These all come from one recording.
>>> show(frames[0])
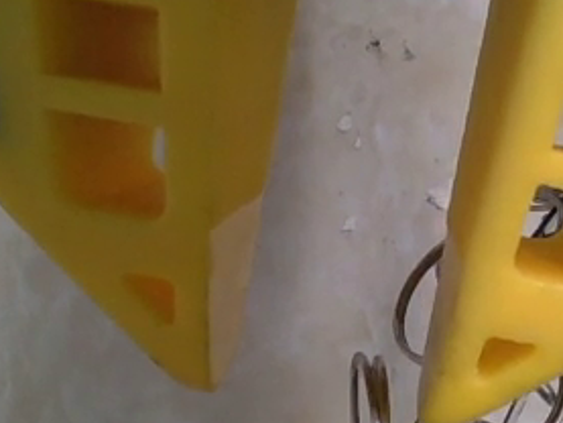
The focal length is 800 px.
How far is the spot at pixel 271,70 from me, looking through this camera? Its depth is about 9.6 centimeters.
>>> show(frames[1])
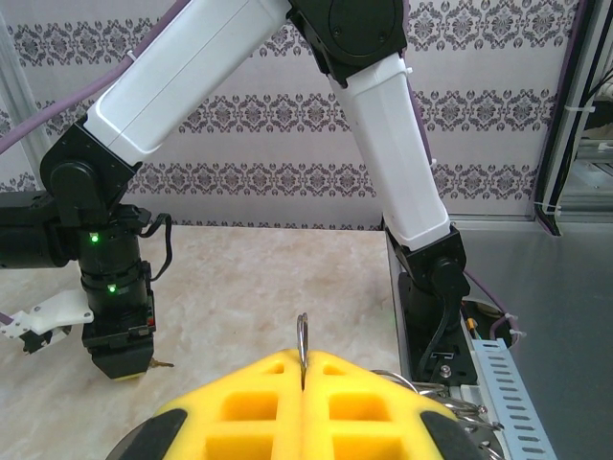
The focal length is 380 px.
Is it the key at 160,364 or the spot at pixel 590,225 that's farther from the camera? The spot at pixel 590,225 is further away.
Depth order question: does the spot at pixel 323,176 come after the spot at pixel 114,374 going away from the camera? Yes.
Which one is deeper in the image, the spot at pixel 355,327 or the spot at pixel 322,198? The spot at pixel 322,198 is the more distant one.
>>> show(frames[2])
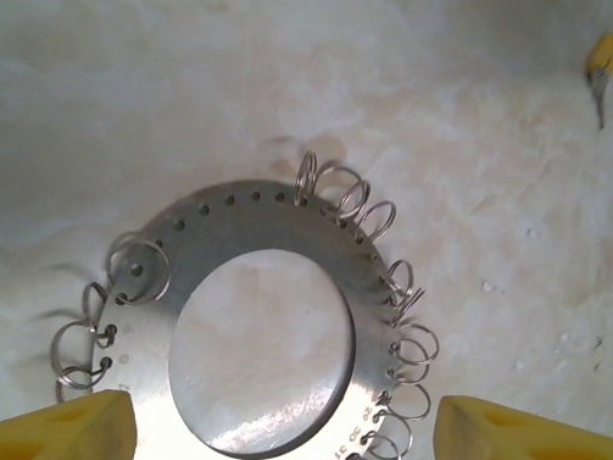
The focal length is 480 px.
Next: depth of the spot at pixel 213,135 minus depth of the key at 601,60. Something like -14.5 centimeters.
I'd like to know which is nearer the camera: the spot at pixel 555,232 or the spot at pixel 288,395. The spot at pixel 288,395, by the look of it.
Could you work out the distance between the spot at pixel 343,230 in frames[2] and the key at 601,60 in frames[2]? roughly 24.5 centimeters
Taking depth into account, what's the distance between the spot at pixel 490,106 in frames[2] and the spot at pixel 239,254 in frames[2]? Just about 17.7 centimeters.
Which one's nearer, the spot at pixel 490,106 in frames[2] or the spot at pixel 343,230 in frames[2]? That's the spot at pixel 343,230 in frames[2].
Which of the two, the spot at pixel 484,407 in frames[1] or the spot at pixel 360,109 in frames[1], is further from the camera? The spot at pixel 484,407 in frames[1] is the more distant one.
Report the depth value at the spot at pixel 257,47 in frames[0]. 8.6 centimeters from the camera.
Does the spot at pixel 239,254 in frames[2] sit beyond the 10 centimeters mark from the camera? Yes.
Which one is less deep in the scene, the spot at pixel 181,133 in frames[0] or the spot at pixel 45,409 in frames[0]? the spot at pixel 181,133 in frames[0]
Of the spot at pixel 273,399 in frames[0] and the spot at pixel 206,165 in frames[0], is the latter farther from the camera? No.
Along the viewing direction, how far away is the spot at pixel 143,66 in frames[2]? Its depth is about 17.6 centimeters.
